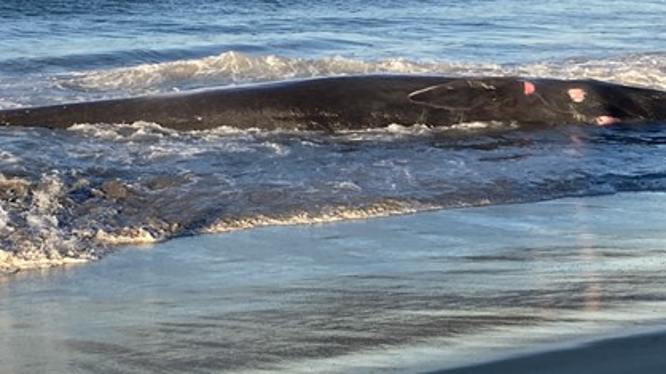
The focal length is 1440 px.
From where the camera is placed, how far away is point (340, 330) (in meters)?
5.35

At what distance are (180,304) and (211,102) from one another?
565 centimetres

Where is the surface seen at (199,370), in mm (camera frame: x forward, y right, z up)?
(4790, -443, -611)

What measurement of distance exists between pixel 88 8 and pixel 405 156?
1968 centimetres

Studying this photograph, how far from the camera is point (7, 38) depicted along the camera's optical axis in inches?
879

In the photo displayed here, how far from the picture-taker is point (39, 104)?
1331 cm

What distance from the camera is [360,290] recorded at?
6064 millimetres

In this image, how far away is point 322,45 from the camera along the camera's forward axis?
21.5m

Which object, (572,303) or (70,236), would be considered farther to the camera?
(70,236)

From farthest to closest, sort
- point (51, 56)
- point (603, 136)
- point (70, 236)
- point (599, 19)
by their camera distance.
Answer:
point (599, 19)
point (51, 56)
point (603, 136)
point (70, 236)

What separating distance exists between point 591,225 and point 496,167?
190 centimetres

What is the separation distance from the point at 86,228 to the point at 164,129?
3452 mm

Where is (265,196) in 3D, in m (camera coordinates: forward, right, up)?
(8.45, -0.40, -0.06)

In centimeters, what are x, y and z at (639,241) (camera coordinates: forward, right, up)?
(715, 150, -26)

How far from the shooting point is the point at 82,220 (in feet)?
25.1

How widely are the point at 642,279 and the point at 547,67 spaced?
35.9 ft

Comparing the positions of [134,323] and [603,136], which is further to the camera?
[603,136]

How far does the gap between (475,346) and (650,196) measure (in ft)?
12.7

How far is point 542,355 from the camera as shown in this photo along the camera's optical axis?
4.87 m

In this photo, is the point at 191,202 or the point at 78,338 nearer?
the point at 78,338

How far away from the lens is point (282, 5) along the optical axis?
99.2 feet

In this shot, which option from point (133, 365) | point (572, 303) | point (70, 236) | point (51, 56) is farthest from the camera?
point (51, 56)

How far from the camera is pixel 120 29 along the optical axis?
80.1 ft
